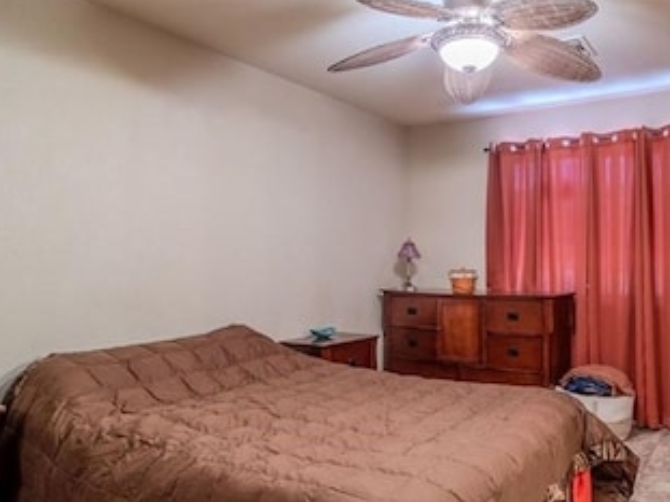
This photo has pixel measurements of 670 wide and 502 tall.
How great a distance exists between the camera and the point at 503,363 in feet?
13.1

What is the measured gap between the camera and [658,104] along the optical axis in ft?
12.4

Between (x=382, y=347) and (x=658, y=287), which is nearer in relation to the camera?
(x=658, y=287)

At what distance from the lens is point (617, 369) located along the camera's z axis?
3.79 m

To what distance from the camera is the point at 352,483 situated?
1.64 m

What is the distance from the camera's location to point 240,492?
1.72m

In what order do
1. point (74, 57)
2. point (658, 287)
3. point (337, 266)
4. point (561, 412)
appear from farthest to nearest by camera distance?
point (337, 266)
point (658, 287)
point (74, 57)
point (561, 412)

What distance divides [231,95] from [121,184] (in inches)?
36.5

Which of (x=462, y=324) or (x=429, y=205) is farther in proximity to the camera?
(x=429, y=205)

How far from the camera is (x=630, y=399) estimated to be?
3.48 m

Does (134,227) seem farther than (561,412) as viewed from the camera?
Yes

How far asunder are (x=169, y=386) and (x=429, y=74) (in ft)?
8.01

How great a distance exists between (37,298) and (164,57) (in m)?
1.44

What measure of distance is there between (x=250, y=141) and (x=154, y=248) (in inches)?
38.0

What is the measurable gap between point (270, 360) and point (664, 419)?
2769mm

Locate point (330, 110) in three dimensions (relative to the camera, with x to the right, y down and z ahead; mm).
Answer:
(17, -1068, 4416)

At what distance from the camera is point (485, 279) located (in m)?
4.65

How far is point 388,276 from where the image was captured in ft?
16.2

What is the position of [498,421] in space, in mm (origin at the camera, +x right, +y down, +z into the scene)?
(669, 686, 2171)

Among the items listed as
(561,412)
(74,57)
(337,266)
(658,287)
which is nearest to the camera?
(561,412)

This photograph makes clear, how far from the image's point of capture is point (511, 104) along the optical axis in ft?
14.3

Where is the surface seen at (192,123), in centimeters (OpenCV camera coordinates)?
(-77, -74, 353)

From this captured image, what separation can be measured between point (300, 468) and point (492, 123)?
3670mm
